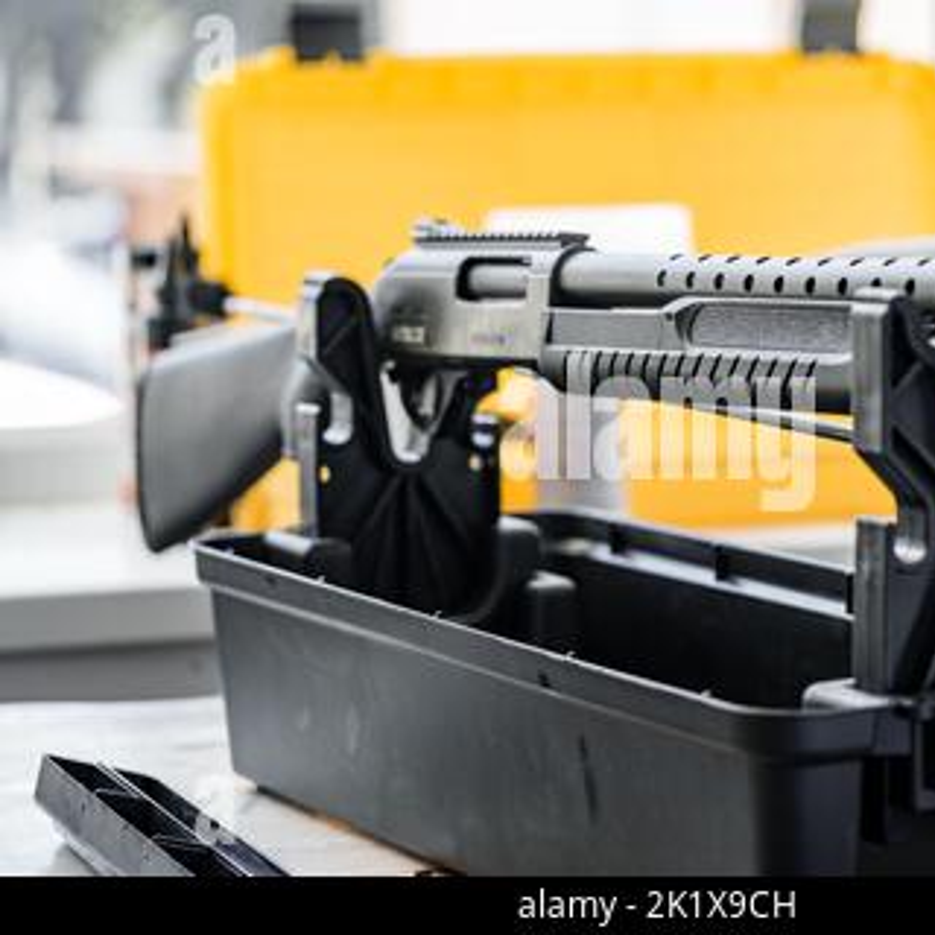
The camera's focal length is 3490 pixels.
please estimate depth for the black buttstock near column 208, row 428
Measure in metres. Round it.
2.3

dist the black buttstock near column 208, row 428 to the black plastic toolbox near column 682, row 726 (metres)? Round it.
0.8

